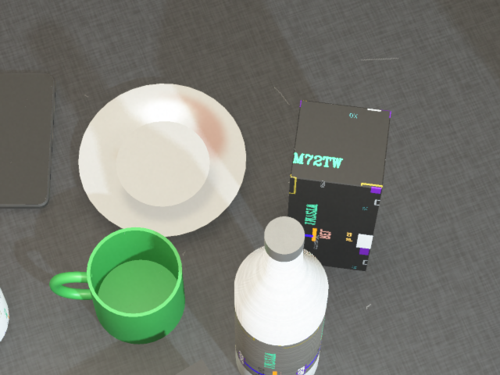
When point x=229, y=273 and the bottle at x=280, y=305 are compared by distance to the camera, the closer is the bottle at x=280, y=305.
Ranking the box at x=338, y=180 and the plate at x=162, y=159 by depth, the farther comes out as the plate.
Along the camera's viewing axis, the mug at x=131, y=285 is 1.49 m out.
